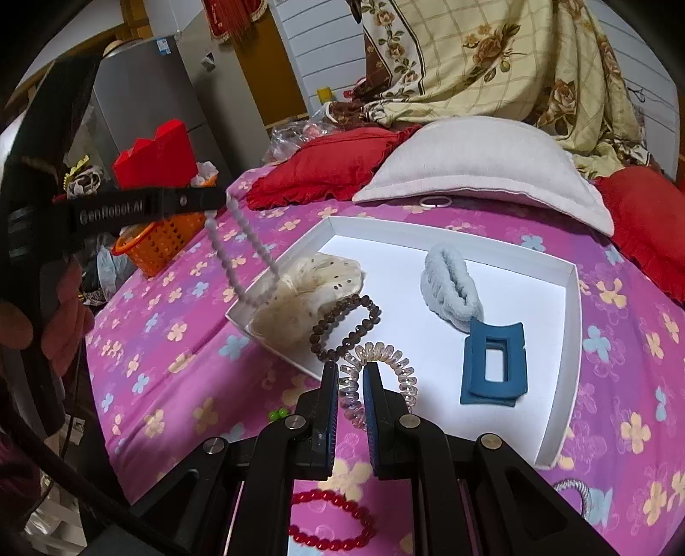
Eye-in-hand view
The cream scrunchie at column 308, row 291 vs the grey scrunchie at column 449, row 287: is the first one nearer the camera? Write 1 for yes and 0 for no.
0
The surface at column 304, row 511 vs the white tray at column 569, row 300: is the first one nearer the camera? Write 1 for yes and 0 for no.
1
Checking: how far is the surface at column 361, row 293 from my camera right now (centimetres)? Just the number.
29.1
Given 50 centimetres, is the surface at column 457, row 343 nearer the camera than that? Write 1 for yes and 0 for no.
1
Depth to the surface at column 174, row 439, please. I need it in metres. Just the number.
0.217
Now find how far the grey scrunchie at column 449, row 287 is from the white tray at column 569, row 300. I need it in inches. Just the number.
5.5
